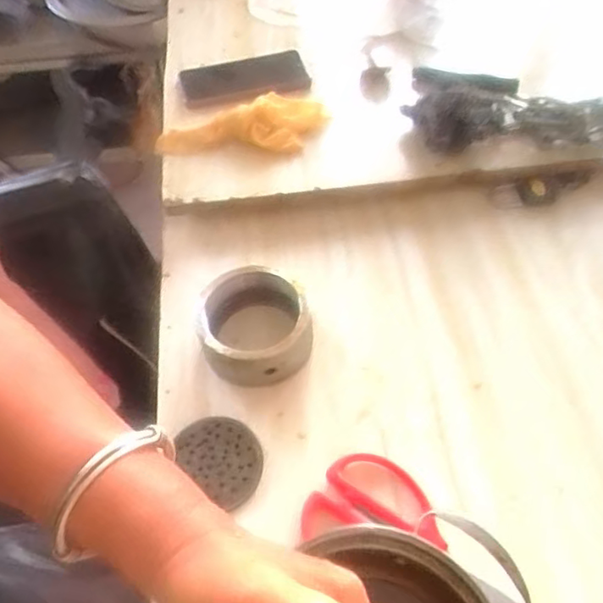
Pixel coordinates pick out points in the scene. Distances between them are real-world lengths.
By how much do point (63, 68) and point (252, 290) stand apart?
3.435 feet

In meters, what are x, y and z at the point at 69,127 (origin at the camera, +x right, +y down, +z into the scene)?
(-0.697, -0.524, 1.776)

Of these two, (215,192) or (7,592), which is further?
(215,192)

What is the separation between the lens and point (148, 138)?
59.82 inches

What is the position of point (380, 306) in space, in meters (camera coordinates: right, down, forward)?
(0.080, 0.005, 0.600)

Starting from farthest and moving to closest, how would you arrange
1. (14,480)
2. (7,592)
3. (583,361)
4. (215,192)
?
(215,192) → (583,361) → (7,592) → (14,480)

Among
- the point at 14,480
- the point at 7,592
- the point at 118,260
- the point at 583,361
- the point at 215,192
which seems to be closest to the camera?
the point at 14,480

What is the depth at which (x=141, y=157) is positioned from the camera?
159.8 centimetres

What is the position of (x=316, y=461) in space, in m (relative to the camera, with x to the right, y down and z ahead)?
(0.012, 0.133, 0.493)

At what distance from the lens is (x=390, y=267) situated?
0.627 metres

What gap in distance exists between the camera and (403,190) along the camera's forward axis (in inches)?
26.08

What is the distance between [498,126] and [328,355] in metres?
0.336

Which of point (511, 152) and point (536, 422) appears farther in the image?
point (511, 152)

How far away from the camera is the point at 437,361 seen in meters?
0.541

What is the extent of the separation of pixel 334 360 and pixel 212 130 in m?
0.322

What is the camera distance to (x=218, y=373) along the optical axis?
53.7cm

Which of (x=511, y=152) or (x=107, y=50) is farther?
(x=107, y=50)

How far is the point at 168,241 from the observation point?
66.7cm

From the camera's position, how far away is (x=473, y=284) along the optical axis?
0.584 metres

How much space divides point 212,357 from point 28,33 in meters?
1.128

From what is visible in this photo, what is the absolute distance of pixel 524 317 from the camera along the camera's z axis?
0.556 meters

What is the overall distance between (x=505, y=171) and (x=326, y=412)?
0.360 meters

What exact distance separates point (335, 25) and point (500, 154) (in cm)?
74.1
